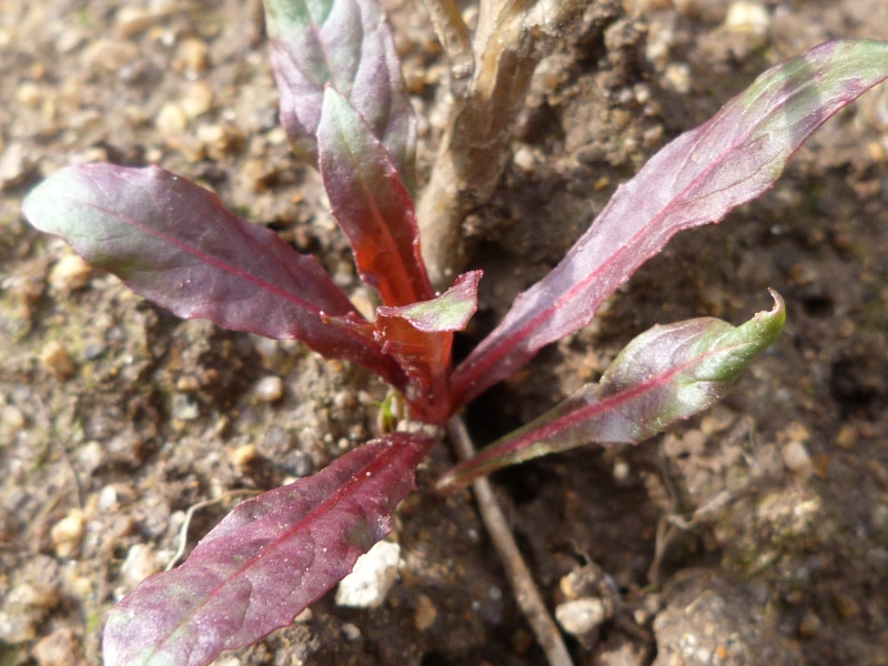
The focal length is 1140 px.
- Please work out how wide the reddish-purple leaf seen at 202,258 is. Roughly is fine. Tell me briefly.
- 1 centimetre
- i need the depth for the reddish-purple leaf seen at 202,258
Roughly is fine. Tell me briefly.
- Somewhere near 11 centimetres.
